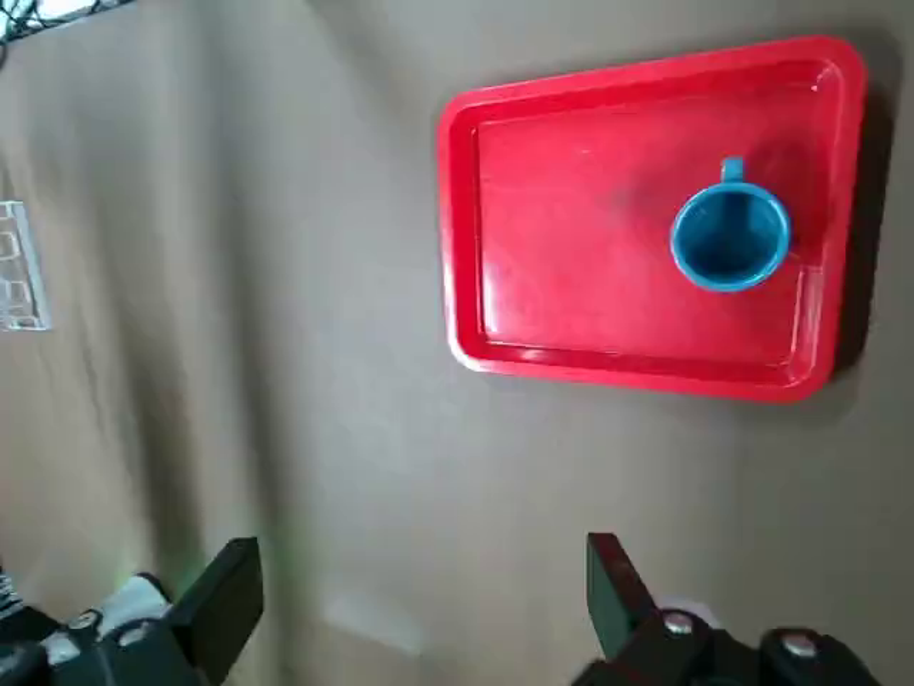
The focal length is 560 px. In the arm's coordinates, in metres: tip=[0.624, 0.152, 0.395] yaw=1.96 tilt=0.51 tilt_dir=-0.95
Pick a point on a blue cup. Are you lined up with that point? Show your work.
Blue cup: at (731, 232)
Spot straight below the gripper: (663, 318)
Error right in the picture ≈ 0.048 m
Error up in the picture ≈ 0.075 m
Picture right, in the arm's axes = (cos(yaw), sin(yaw)) = (cos(1.96), sin(1.96)) = (-0.379, 0.925)
Picture up, in the arm's axes = (-sin(yaw), cos(yaw)) = (-0.925, -0.379)
Move = error right × picture right + error up × picture up = 0.048 × (-0.379, 0.925) + 0.075 × (-0.925, -0.379) = (-0.088, 0.016) m
Goal = tip + move = (0.624, 0.152) + (-0.088, 0.016) = (0.536, 0.168) m
Distance to move = √((-0.088)² + 0.016²) = 0.089 m
Lined up (within 0.02 m)? 0.089 ≥ 0.02, so no
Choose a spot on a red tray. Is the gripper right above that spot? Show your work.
Red tray: at (569, 172)
Spot straight below the gripper: (663, 318)
Error right in the picture ≈ -0.091 m
Error up in the picture ≈ 0.127 m
Picture right, in the arm's axes = (cos(yaw), sin(yaw)) = (cos(1.96), sin(1.96)) = (-0.379, 0.925)
Picture up, in the arm's axes = (-sin(yaw), cos(yaw)) = (-0.925, -0.379)
Move = error right × picture right + error up × picture up = -0.091 × (-0.379, 0.925) + 0.127 × (-0.925, -0.379) = (-0.083, -0.132) m
Goal = tip + move = (0.624, 0.152) + (-0.083, -0.132) = (0.541, 0.020) m
Distance to move = √((-0.083)² + (-0.132)²) = 0.156 m
Lined up (within 0.02 m)? 0.156 ≥ 0.02, so no
